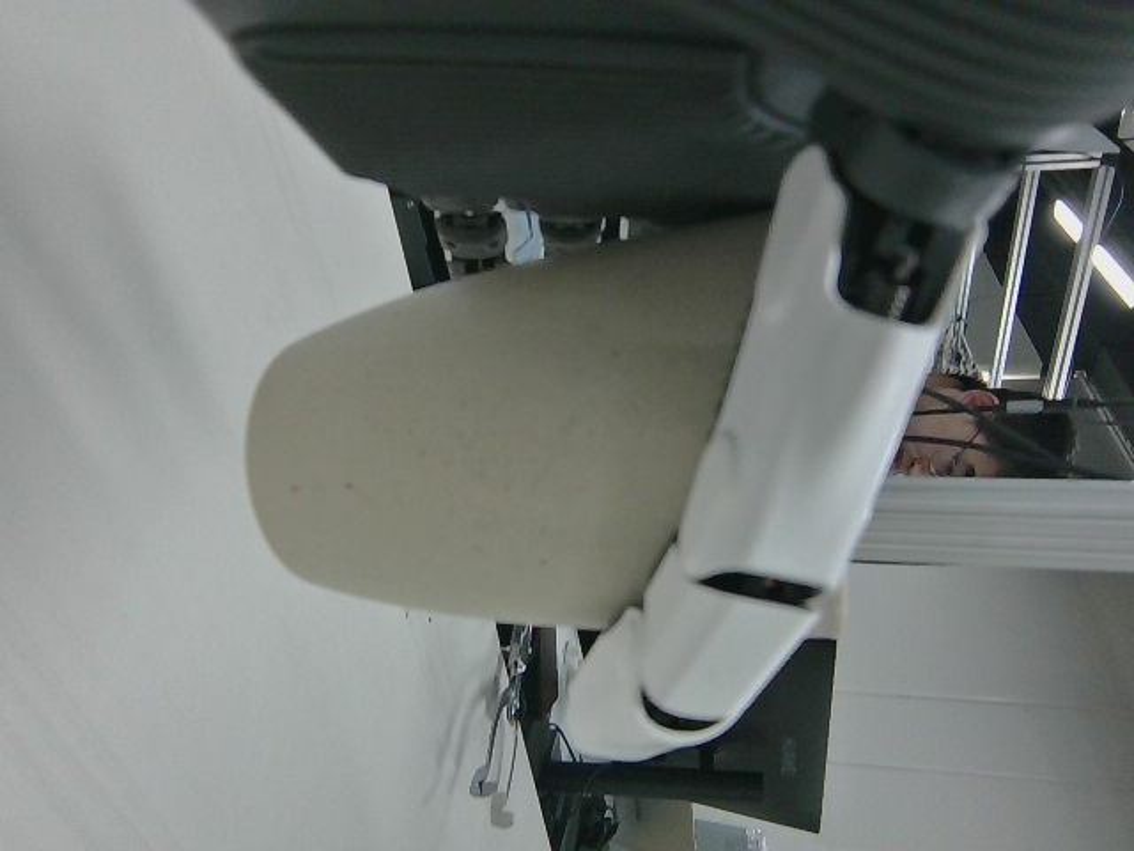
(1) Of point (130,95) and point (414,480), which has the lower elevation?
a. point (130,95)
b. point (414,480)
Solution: a. point (130,95)
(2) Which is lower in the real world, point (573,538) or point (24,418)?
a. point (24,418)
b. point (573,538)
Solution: a. point (24,418)
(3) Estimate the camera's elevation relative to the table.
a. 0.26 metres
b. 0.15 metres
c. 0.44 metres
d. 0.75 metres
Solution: a. 0.26 metres
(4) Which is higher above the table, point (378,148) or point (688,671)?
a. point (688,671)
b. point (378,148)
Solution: a. point (688,671)
